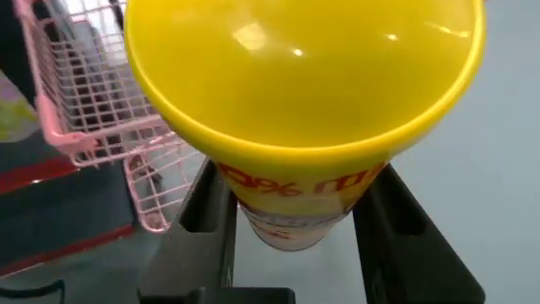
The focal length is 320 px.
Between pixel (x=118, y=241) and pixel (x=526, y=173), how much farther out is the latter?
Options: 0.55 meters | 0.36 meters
0.36 meters
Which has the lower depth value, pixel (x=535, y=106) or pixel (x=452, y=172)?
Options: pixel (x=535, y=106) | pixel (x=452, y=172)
pixel (x=452, y=172)
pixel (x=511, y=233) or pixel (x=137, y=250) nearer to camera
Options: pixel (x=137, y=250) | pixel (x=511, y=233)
pixel (x=137, y=250)
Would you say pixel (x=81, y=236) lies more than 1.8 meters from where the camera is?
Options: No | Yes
No
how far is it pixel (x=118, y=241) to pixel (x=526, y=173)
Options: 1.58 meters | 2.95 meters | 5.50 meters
1.58 meters
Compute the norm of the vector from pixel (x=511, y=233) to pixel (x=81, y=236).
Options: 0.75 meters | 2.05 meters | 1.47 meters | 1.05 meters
1.47 meters
